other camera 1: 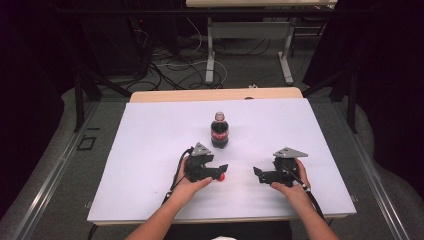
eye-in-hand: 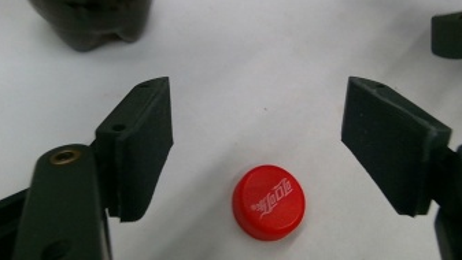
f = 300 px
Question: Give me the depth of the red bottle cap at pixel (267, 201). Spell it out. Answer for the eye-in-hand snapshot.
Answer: thirteen centimetres

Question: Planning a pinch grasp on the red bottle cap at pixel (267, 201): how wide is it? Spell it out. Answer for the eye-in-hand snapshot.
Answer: three centimetres

